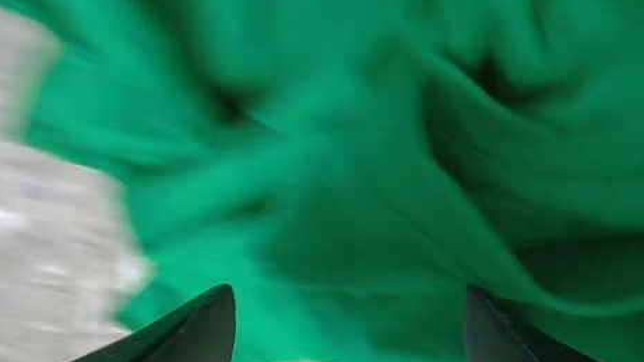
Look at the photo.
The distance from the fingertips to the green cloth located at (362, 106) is 5 centimeters.
